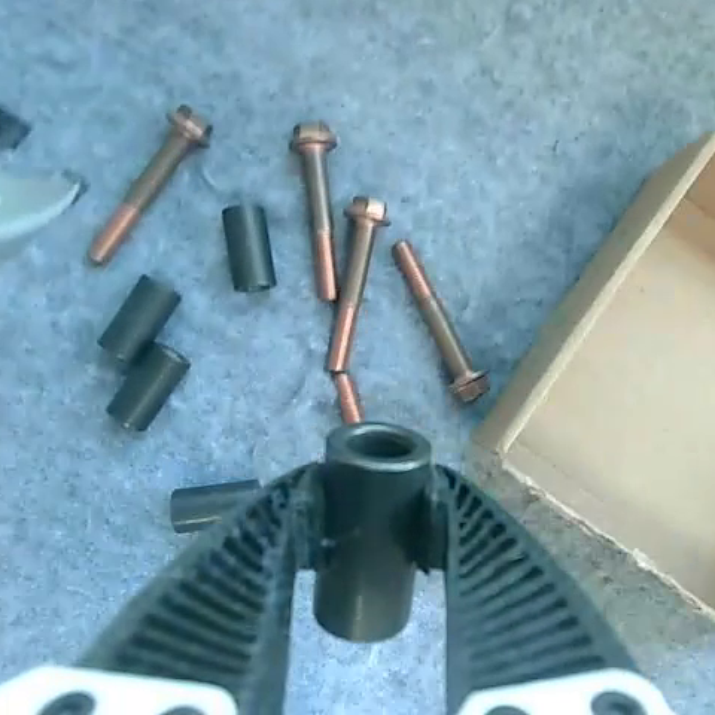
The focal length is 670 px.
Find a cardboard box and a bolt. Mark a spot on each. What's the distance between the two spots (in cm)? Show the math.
Cardboard box: at (681, 405), depth ≈ 30.2 cm
Bolt: at (188, 133), depth ≈ 27.9 cm
Offset across the image ≈ 24.2 cm
Depth offset = 30.2 - 27.9 = 2.3 cm
Distance = √(offset across the image² + depth offset²) = √(24.2² + 2.3²) = 24.3 cm
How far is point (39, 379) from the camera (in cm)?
27.7
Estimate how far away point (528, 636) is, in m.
0.085
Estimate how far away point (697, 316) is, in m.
0.305
